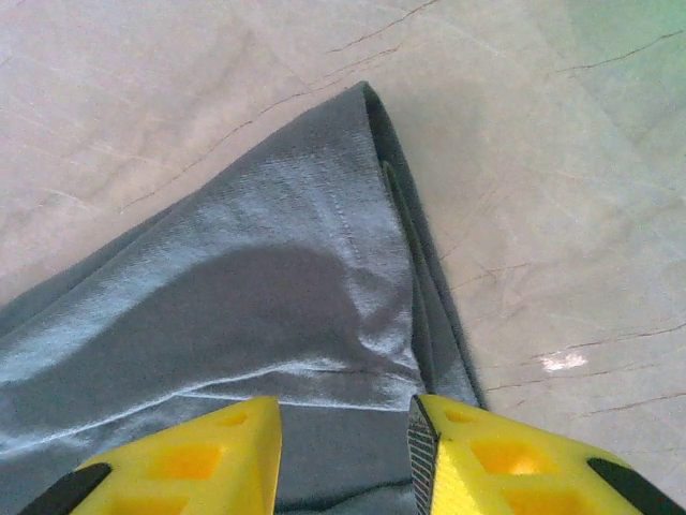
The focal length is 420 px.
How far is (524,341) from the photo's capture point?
144 millimetres

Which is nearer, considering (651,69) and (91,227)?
(651,69)

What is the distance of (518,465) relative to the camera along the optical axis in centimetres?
7.1

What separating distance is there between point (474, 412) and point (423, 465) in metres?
0.014

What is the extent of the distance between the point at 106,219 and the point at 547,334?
0.547ft

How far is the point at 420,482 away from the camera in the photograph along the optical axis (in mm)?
83

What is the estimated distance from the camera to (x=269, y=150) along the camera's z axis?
119 millimetres

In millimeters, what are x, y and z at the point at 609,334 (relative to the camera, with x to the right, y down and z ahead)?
(89, 25, 137)

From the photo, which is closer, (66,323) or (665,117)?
(665,117)

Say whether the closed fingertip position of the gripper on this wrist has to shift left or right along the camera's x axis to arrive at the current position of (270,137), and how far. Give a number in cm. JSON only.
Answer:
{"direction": "left", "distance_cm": 2.1}

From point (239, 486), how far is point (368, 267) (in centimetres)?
8.6

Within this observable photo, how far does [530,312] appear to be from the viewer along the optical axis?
140 mm

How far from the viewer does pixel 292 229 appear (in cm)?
13.5

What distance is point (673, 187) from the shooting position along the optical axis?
12.1 centimetres

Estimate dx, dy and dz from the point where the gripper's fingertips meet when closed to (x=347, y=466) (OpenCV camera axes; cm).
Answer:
(0.3, 5.0, 7.9)

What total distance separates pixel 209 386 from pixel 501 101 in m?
0.144

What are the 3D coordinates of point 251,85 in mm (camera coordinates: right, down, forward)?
(-28, -57, 137)

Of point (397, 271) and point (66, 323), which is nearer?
point (397, 271)

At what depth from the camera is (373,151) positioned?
0.368 ft

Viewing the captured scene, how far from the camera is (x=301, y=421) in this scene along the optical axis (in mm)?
171

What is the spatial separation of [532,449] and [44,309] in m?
0.174

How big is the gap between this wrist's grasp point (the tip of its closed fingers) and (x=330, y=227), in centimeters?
5.9

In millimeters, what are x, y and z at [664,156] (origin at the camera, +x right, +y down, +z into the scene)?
(94, -30, 120)

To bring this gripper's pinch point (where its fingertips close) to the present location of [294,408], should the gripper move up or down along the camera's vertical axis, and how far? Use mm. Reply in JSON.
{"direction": "down", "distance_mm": 25}

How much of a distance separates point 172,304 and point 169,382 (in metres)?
0.033
